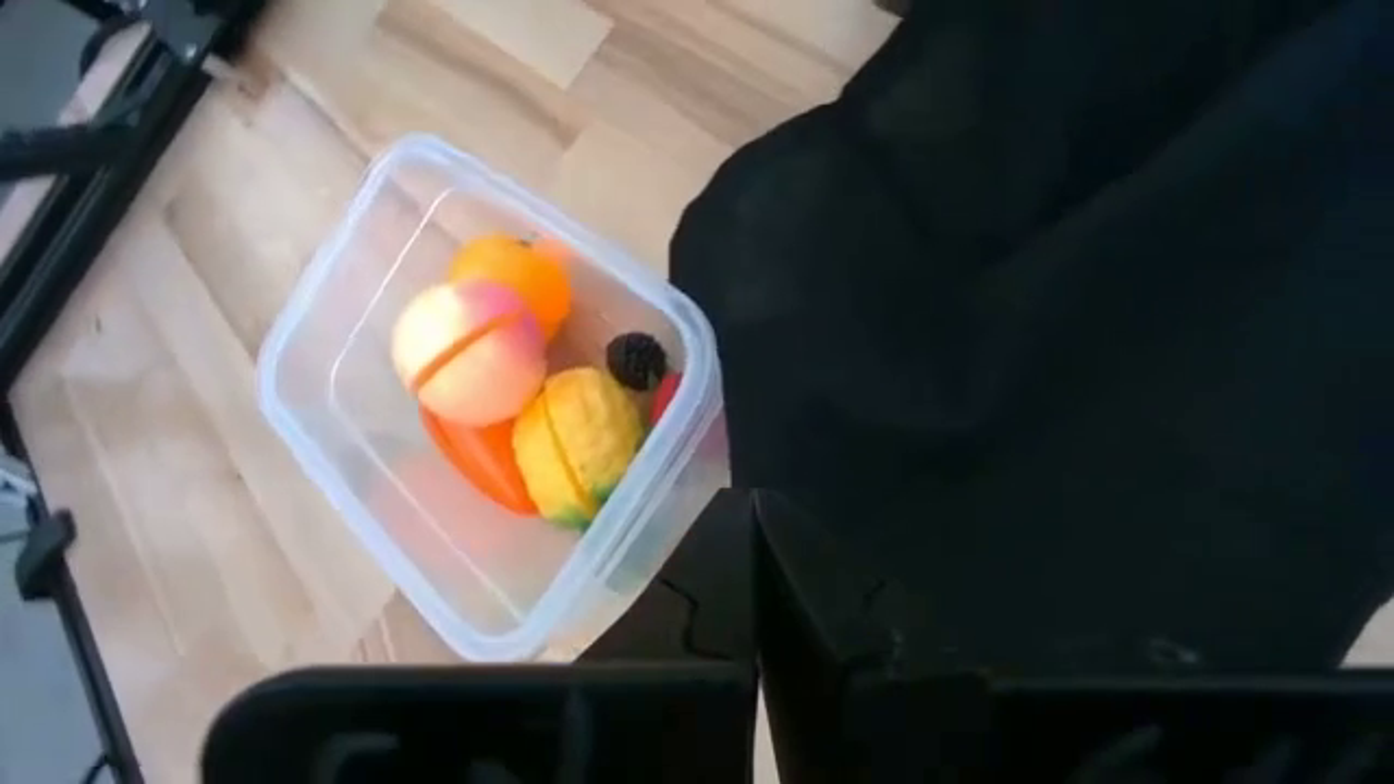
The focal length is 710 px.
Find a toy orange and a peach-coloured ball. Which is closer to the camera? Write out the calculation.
Toy orange: pixel (506, 260), depth ≈ 28.7 cm
Peach-coloured ball: pixel (467, 336), depth ≈ 23.2 cm
Depths: 23.2 < 28.7
Closer to the camera: peach-coloured ball
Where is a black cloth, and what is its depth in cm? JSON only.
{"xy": [1033, 268], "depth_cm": 19.9}
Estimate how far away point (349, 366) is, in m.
0.301
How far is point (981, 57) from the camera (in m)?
0.209
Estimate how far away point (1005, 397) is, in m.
0.202
